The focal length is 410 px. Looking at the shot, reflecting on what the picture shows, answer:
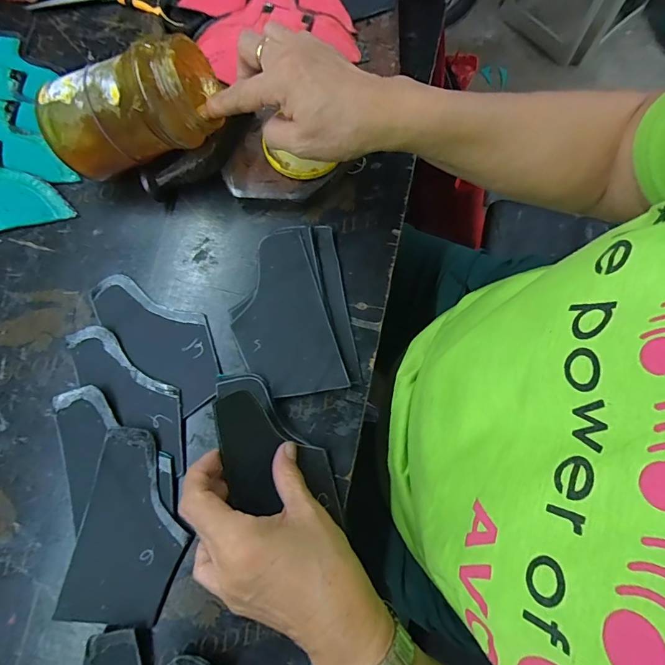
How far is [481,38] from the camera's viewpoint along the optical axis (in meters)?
1.279

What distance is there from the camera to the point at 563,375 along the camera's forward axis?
0.205 metres

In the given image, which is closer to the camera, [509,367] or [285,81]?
[509,367]

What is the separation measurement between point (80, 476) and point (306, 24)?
0.433 metres

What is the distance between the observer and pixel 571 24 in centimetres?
141.2

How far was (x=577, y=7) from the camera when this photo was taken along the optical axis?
137.5cm

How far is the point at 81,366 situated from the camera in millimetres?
333

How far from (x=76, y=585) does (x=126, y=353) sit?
0.571 feet

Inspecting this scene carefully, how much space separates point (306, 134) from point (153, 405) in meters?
0.239

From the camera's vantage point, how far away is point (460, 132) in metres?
0.292

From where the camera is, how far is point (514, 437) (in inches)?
9.00

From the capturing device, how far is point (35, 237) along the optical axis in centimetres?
37.1

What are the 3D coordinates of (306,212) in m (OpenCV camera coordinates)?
(-0.024, -0.110, 0.377)

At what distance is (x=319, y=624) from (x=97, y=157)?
0.370 meters

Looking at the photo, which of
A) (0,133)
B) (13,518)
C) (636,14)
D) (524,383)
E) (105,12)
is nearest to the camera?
(524,383)

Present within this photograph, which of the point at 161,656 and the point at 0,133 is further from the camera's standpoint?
the point at 0,133

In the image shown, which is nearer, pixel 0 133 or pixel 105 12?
pixel 0 133

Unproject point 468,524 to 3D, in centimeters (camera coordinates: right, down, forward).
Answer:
(7.8, 11.0, 23.5)

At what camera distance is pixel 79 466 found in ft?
1.045

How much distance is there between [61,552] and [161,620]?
0.302ft

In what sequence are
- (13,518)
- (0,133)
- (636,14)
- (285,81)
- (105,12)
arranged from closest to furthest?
(285,81) < (13,518) < (0,133) < (105,12) < (636,14)

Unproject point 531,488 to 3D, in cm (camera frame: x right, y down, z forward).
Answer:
(10.1, 7.9, 20.8)

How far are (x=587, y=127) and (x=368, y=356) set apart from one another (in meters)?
0.233
